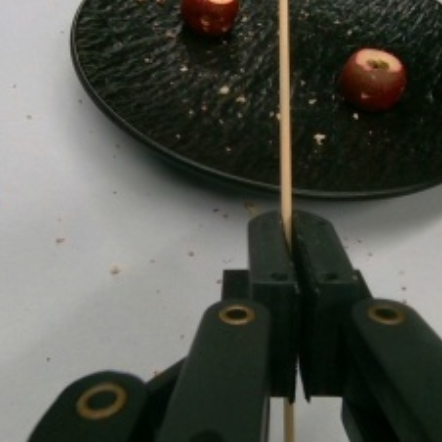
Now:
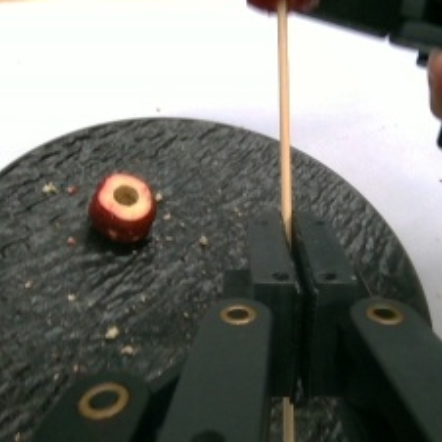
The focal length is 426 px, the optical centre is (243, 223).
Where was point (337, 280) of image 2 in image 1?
on the gripper
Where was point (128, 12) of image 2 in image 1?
out of view
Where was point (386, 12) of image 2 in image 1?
moved
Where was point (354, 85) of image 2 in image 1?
out of view
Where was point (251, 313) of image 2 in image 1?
on the gripper
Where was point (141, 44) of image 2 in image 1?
out of view
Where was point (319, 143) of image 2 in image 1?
out of view
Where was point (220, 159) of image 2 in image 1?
out of view
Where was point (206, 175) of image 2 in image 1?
out of view
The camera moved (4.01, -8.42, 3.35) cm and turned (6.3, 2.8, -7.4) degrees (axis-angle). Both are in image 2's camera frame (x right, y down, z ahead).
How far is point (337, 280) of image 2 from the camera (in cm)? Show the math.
In image 1: it moves with the camera, so can't triangulate
Depth ≈ 6.8 cm
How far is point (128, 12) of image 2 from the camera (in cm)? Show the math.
In image 1: out of view, so can't triangulate
Depth ≈ 36.7 cm
